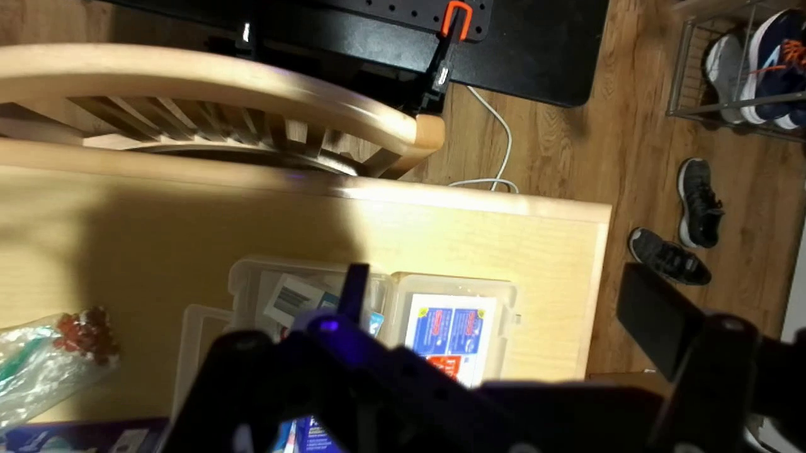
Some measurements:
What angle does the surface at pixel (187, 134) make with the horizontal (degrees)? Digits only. 78
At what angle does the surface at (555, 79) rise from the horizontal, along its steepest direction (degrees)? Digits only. 0
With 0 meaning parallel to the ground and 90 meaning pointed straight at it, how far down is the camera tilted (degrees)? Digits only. 75
